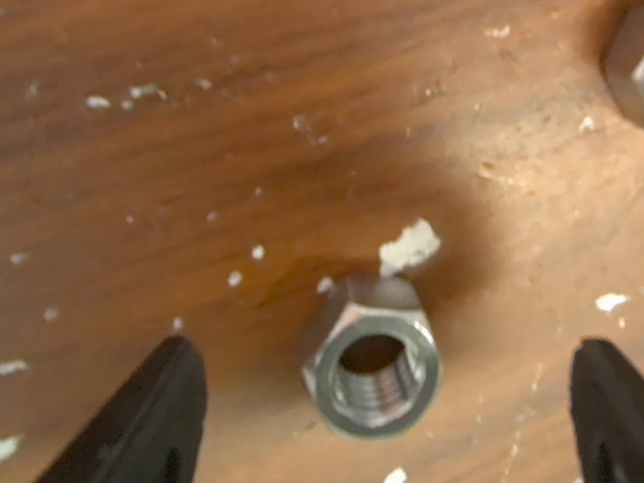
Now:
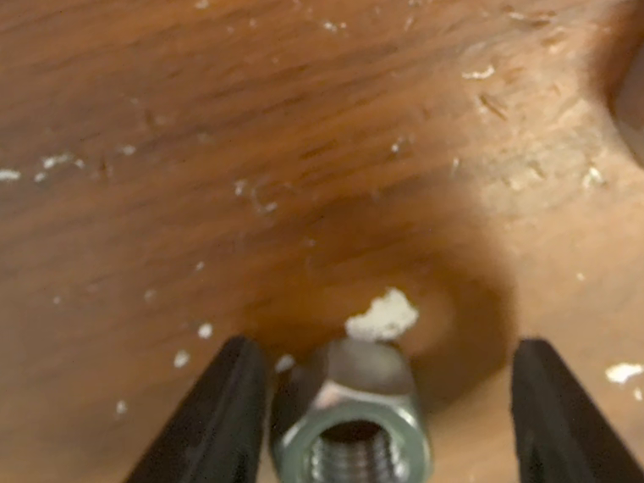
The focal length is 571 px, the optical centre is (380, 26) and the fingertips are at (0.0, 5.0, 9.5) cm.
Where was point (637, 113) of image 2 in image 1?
[624, 65]
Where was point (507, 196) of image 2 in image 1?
[518, 138]
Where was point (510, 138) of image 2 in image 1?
[521, 88]
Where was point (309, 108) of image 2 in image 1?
[359, 54]
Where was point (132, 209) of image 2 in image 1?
[204, 137]
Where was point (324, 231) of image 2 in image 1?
[365, 164]
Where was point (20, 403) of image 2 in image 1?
[87, 318]
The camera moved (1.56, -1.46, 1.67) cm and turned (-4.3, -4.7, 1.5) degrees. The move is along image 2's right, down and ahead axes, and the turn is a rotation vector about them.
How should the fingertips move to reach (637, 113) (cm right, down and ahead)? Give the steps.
Match in image 1: (624, 65)
Lens distortion: small
With the camera's turn undone = (624, 65) rotated by (4.3, 4.7, -1.5) degrees = (681, 15)
Parallax in y = 15 - 113 = -98 px
Pixels from centre = 15 - 26 = -11 px
Depth = (focal length * move down - pixels from centre * move ahead) / parallax = (571 * (-1.46) - (-11) * 1.67) / (-98) = (-833.66 - (-18.37)) / (-98) = -815.29 / (-98) = 8.3 cm
Right of the camera = (x - centre x) * depth / focal length = (637 - 380) * 8.3 / 571 = 3.7 cm
Down from the camera = (y - centre y) * depth / focal length = (113 - 26) * 8.3 / 571 = 1.3 cm
Offset = (right, down, depth) - fingertips = (3.7, 1.3, 8.3) - (0.0, 5.0, 9.5) = (3.7, -3.7, -1.2) cm
Between the fingers? no
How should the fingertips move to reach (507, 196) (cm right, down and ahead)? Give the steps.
Match in image 1: (518, 138)
Lens distortion: small
With the camera's turn undone = (518, 138) rotated by (4.3, 4.7, -1.5) degrees = (569, 92)
Parallax in y = 92 - 196 = -104 px
Pixels from centre = 92 - 26 = 66 px
Depth = (focal length * move down - pixels from centre * move ahead) / parallax = (571 * (-1.46) - 66 * 1.67) / (-104) = (-833.66 - 110.22) / (-104) = -943.88 / (-104) = 9.1 cm
Right of the camera ~ 2.0 cm
Down from the camera ~ 2.5 cm
Offset = (right, down, depth) - fingertips = (2.0, 2.5, 9.1) - (0.0, 5.0, 9.5) = (2.0, -2.5, -0.4) cm
Between the fingers? no
